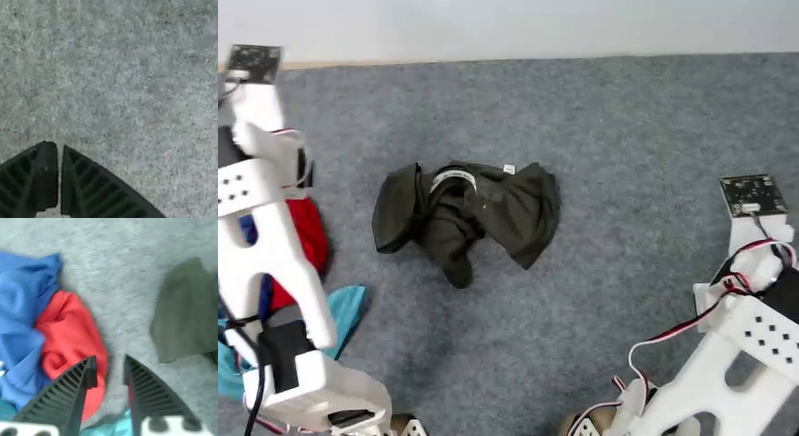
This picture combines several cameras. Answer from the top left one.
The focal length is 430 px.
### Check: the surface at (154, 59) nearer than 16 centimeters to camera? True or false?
False

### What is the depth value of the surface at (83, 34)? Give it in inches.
9.1

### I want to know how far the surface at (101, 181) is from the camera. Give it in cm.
11.9

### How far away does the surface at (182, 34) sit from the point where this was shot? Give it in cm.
24.3

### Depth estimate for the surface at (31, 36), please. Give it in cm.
22.8

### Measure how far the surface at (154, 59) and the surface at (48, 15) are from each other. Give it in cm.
6.4

